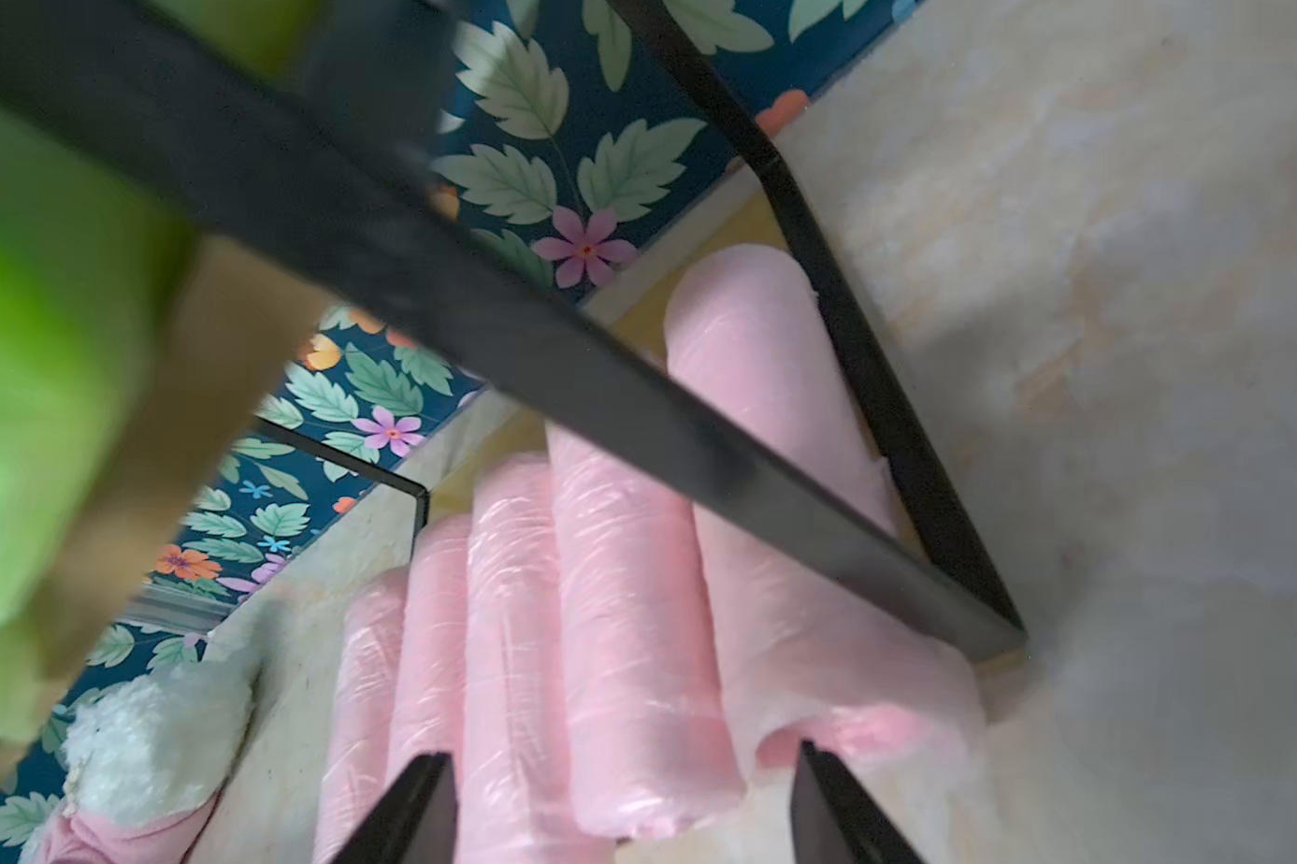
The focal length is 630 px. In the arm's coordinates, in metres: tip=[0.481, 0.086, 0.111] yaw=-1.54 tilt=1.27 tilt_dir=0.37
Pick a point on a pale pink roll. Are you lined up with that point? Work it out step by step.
Pale pink roll: at (828, 673)
Where the gripper would land if lowered vertically: (918, 850)
Offset right in the image ≈ 0.018 m (measured parallel to the ground, though from here the point appears left of the landing spot)
Offset up in the image ≈ 0.021 m
Image right, in the arm's axes = (cos(yaw), sin(yaw)) = (cos(-1.54), sin(-1.54)) = (0.031, -1.000)
Image up, in the arm's axes = (-sin(yaw), cos(yaw)) = (1.000, 0.031)
Move = offset right * image right + offset up * image up = 0.018 * (0.031, -1.000) + 0.021 * (1.000, 0.031) = (0.022, -0.017) m
New position = tip + move = (0.481, 0.086) + (0.022, -0.017) = (0.503, 0.069) m
Distance to move = sqrt(0.022^2 + (-0.017)^2) = 0.028 m
Lined up (within 0.02 m)? 0.028 >= 0.02, so no
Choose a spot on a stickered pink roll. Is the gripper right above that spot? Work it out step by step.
Stickered pink roll: at (428, 689)
Where the gripper would land if lowered vertically: (918, 850)
Offset right in the image ≈ -0.141 m
Offset up in the image ≈ 0.051 m
Image right, in the arm's axes = (cos(yaw), sin(yaw)) = (cos(-1.54), sin(-1.54)) = (0.031, -1.000)
Image up, in the arm's axes = (-sin(yaw), cos(yaw)) = (1.000, 0.031)
Move = offset right * image right + offset up * image up = -0.141 * (0.031, -1.000) + 0.051 * (1.000, 0.031) = (0.047, 0.143) m
New position = tip + move = (0.481, 0.086) + (0.047, 0.143) = (0.528, 0.229) m
Distance to move = sqrt(0.047^2 + 0.143^2) = 0.151 m
Lined up (within 0.02 m)? 0.151 >= 0.02, so no
